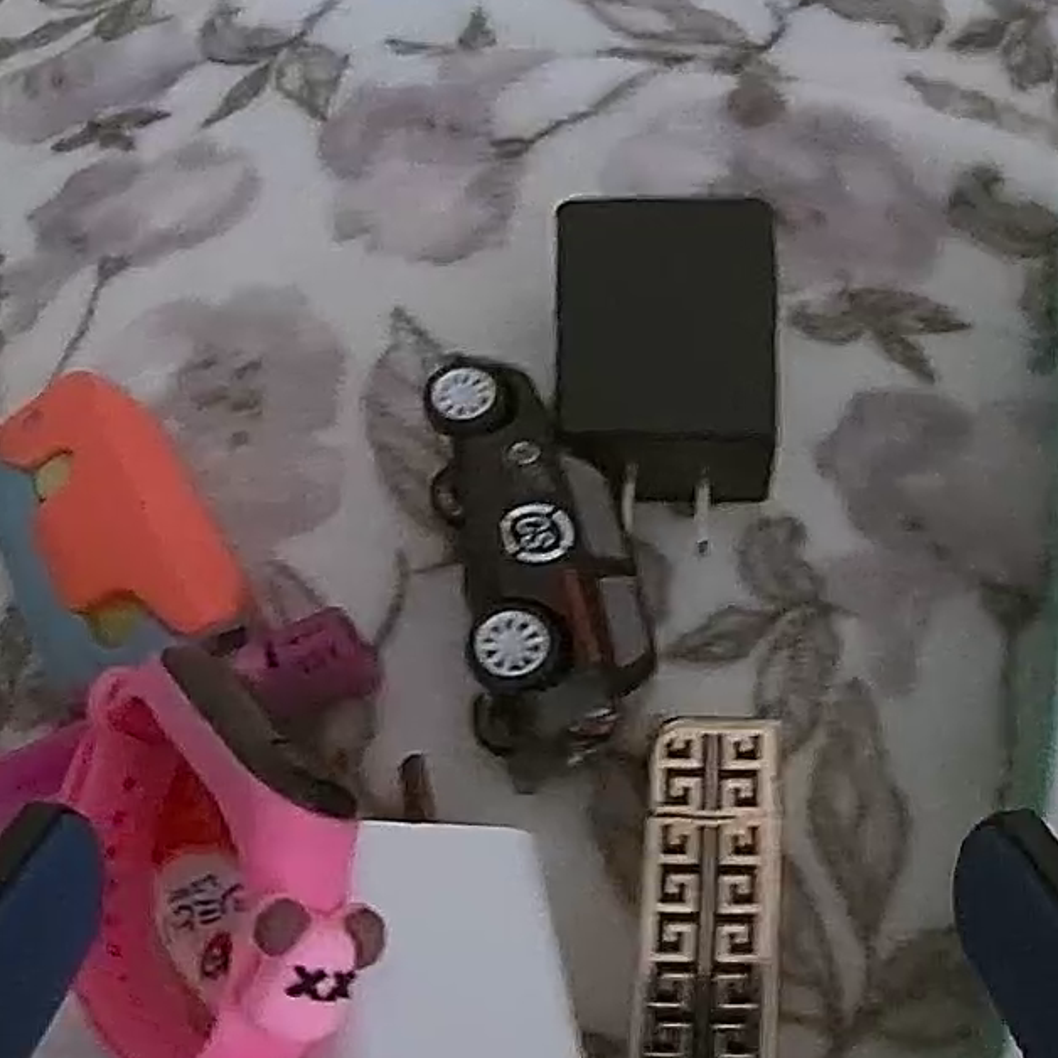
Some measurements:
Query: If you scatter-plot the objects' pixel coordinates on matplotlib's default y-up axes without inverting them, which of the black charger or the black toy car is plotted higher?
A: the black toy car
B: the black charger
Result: A: the black toy car
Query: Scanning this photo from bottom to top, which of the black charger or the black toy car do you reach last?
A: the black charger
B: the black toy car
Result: A: the black charger
